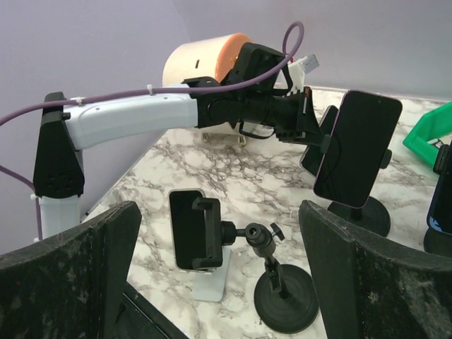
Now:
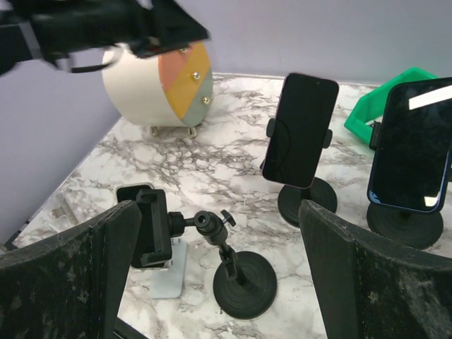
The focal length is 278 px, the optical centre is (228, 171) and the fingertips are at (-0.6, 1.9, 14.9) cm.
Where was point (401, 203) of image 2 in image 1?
out of view
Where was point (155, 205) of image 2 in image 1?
[209, 213]
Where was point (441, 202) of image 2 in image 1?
out of view
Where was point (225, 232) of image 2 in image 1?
[273, 245]
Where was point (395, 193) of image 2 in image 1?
out of view
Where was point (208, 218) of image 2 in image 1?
[259, 231]
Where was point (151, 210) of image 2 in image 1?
[205, 218]
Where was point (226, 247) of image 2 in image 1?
[272, 260]
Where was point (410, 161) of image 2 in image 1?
out of view
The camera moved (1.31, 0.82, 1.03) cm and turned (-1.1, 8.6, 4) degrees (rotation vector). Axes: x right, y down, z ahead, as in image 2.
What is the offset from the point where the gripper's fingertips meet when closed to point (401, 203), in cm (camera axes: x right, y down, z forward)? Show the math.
Match in image 1: out of view, so can't triangulate
Depth by eye: about 30.3 cm
Right of the camera: about 19.2 cm
Down from the camera: about 3.5 cm
Offset = (right, down, depth) - fingertips = (19.2, 3.5, 30.3) - (-0.6, 1.9, 14.9) = (19.8, 1.6, 15.4) cm
Would the fingertips close on that exact spot? no
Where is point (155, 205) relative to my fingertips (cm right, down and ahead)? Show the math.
Match in image 1: (209, 213)
Lens distortion: small, but there's too little parallax to triangulate reliably
Depth by eye: about 27.8 cm
Right of the camera = (x - centre x) * depth / focal length = (155 - 228) * 27.8 / 278 = -7.3 cm
Down from the camera = (y - centre y) * depth / focal length = (205 - 171) * 27.8 / 278 = 3.4 cm
Offset = (right, down, depth) - fingertips = (-7.3, 3.4, 27.8) - (-0.6, 1.9, 14.9) = (-6.7, 1.5, 12.9) cm
Would the fingertips close on that exact spot? no
